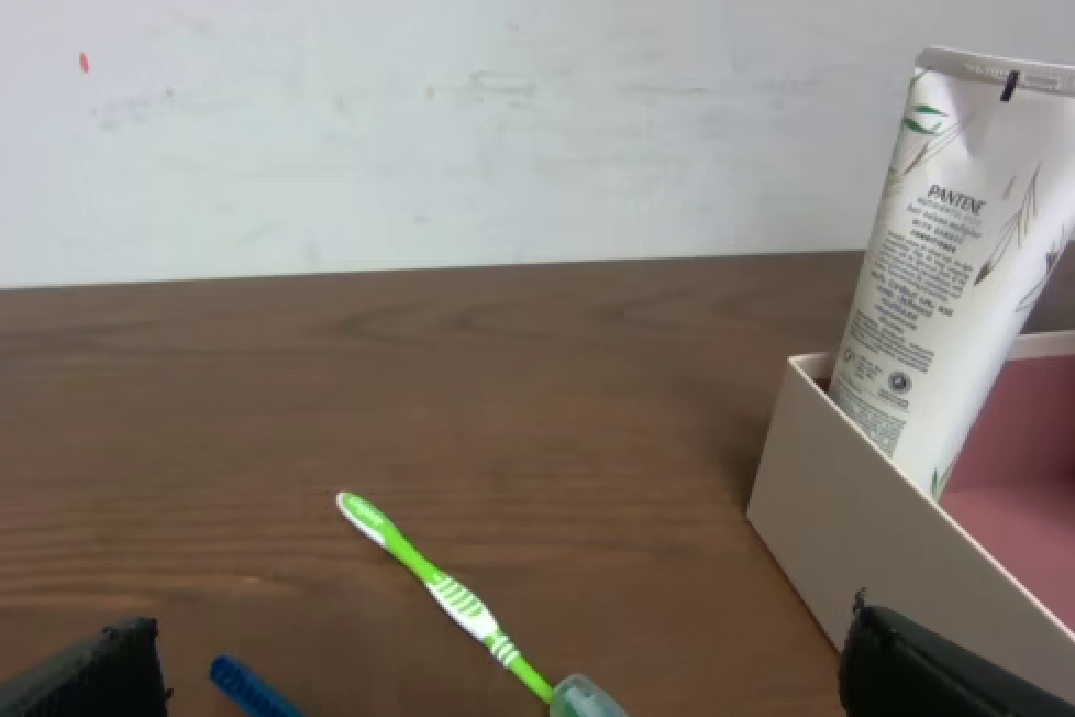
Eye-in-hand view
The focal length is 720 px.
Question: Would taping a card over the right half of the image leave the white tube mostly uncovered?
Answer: no

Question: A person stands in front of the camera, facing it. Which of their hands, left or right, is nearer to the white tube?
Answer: left

